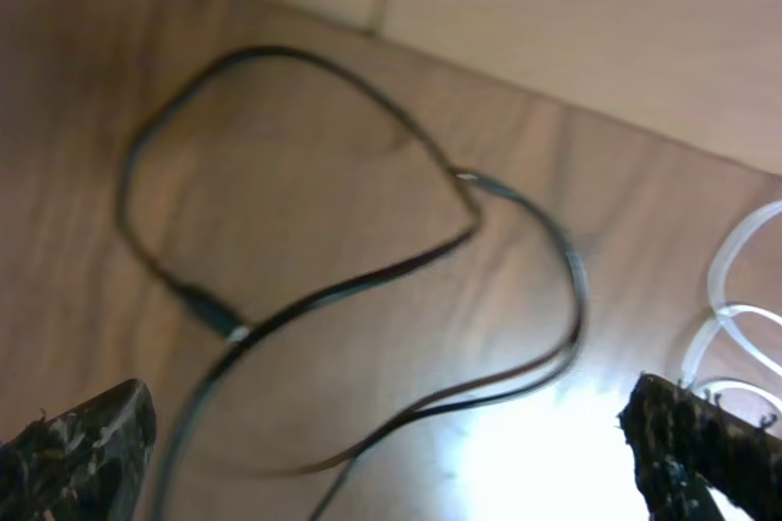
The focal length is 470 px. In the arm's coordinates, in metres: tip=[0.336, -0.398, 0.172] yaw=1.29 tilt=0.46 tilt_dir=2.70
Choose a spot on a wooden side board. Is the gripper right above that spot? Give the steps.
Wooden side board: pixel (54, 323)
Where the gripper would land: (358, 327)
Offset right in the image ≈ -0.167 m
Offset up in the image ≈ 0.003 m
Image right, in the arm's axes = (cos(yaw), sin(yaw)) = (cos(1.29), sin(1.29)) = (0.277, 0.961)
Image up, in the arm's axes = (-sin(yaw), cos(yaw)) = (-0.961, 0.277)
Move = offset right * image right + offset up * image up = -0.167 * (0.277, 0.961) + 0.003 * (-0.961, 0.277) = (-0.049, -0.160) m
Target = tip + move = (0.336, -0.398) + (-0.049, -0.160) = (0.287, -0.558) m
Length of the move = sqrt((-0.049)^2 + (-0.160)^2) = 0.167 m
Lined up (within 0.02 m)? 0.167 >= 0.02, so no
